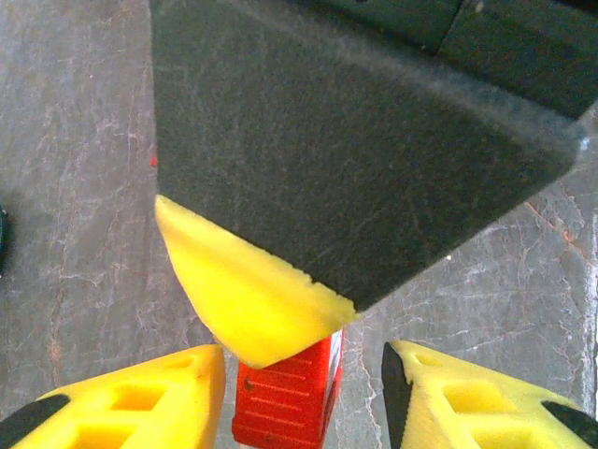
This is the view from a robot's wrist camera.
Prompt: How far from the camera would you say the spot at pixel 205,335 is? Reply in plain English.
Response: Close to 10.1 in.

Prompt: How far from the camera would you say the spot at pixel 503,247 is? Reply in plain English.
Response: Close to 8.4 in.

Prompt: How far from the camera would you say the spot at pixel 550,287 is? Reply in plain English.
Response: Close to 7.8 in.

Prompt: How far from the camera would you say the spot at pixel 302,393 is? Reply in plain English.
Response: Close to 3.0 in.

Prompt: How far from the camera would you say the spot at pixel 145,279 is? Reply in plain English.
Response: Close to 11.3 in.

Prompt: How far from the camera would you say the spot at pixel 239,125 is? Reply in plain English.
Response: Close to 1.9 in.

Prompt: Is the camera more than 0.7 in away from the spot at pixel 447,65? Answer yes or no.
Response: Yes

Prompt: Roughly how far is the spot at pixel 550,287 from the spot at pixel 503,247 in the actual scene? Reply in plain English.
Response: Best guess: 1.2 in.

